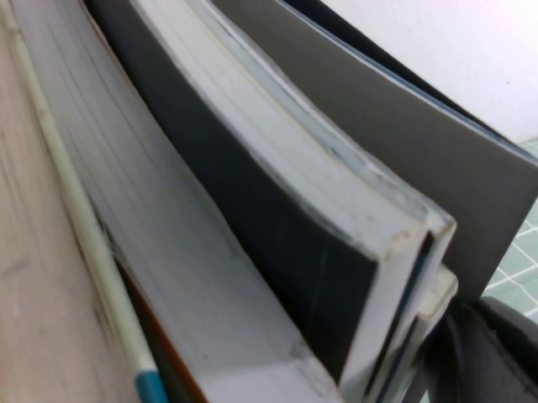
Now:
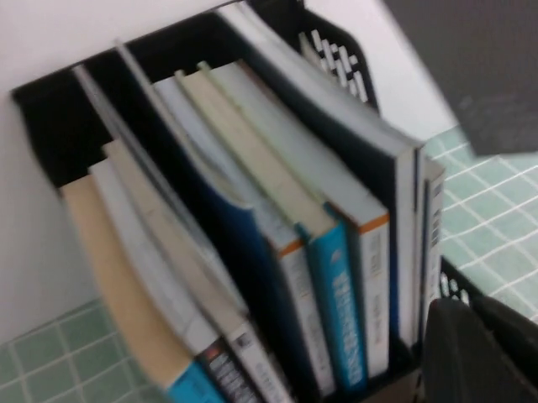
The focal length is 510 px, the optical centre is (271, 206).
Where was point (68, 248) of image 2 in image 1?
out of view
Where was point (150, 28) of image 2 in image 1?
out of view
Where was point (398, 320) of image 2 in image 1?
out of view
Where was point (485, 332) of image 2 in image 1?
on the gripper
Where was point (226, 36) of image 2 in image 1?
out of view
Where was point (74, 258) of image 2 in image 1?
out of view
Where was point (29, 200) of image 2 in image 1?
out of view
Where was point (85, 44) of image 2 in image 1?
out of view
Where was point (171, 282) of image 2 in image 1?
out of view
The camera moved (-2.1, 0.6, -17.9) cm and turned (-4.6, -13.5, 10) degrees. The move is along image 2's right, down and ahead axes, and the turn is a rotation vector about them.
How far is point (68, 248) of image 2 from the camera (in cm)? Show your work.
Match in image 1: out of view, so can't triangulate
Estimated depth ≈ 54.4 cm
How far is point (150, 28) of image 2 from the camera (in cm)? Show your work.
Match in image 1: out of view, so can't triangulate
Estimated depth ≈ 43.3 cm
